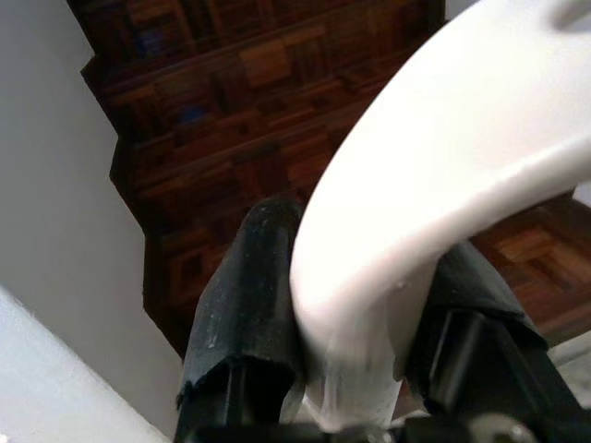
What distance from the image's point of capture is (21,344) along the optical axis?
0.421m

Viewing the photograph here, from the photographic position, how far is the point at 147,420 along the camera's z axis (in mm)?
554

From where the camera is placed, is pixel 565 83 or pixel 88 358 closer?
pixel 565 83

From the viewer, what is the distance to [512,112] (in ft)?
0.203

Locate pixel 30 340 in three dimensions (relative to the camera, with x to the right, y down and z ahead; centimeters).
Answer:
(-30.1, 13.6, 42.2)

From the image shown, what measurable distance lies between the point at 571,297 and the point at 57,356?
886mm

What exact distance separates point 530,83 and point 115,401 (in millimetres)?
591

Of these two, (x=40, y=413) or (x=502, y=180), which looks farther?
(x=40, y=413)

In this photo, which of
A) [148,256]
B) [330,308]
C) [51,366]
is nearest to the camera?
[330,308]

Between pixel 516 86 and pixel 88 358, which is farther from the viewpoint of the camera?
pixel 88 358

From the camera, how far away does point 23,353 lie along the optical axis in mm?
427

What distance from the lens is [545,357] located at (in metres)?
0.073

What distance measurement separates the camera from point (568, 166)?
60 mm

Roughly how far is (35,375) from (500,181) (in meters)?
0.552

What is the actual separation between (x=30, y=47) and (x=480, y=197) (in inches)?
37.25

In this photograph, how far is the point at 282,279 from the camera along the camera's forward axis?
0.062m

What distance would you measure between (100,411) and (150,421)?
0.084 metres

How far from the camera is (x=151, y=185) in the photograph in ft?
2.828

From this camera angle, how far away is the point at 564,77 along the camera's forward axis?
6.0 cm

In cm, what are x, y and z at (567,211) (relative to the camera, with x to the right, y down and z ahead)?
(61.9, -1.7, 85.9)

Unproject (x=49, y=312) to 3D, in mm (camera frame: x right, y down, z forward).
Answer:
(-294, 111, 444)

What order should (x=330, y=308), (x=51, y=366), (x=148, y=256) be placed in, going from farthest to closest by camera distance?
(x=148, y=256), (x=51, y=366), (x=330, y=308)
